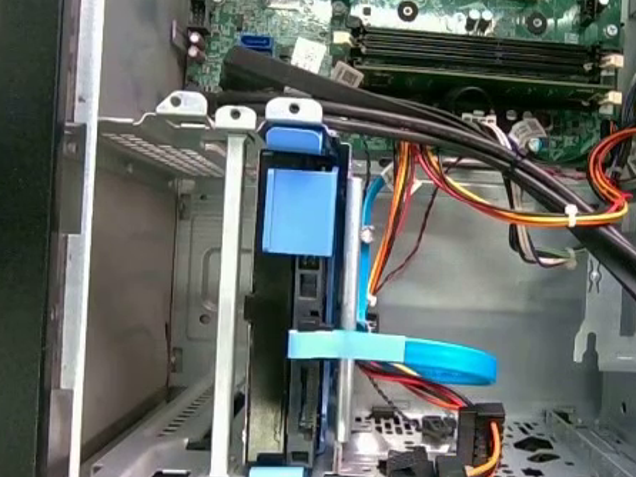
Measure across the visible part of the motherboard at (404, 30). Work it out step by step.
Real size ≈ 24.2 cm
Edges: (188, 27), (621, 34)
Apparent size = √((621 − 188)² + (34 − 27)²) = 433 px
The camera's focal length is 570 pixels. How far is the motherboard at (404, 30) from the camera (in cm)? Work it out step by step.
Depth = focal length × real size / apparent size = 570 × 24.2 / 433 = 31.9 cm
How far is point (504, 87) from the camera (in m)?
0.292
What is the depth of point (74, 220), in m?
0.160
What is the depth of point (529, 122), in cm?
29.9
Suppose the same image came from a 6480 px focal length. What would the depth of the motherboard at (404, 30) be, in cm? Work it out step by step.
Depth = focal length × real size / apparent size = 6480 × 24.2 / 433 = 362.2 cm
